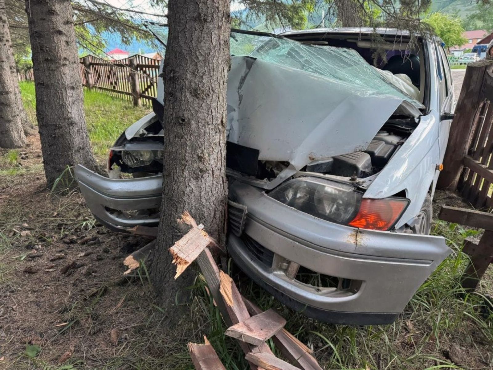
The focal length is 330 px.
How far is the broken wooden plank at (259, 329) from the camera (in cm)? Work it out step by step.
Endpoints: (225, 334), (286, 321)
Real span ≈ 30.5 cm
Apparent span = √((286 − 225)² + (334 − 321)²) = 62 px
Depth = focal length × real span ÷ apparent span = 330 × 30.5 ÷ 62 = 162.3 cm
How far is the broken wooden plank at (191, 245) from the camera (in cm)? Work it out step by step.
Endpoints: (174, 278), (213, 240)
Real span ≈ 27.1 cm
Apparent span = √((213 − 174)² + (278 − 240)²) = 54 px
Depth = focal length × real span ÷ apparent span = 330 × 27.1 ÷ 54 = 165.6 cm
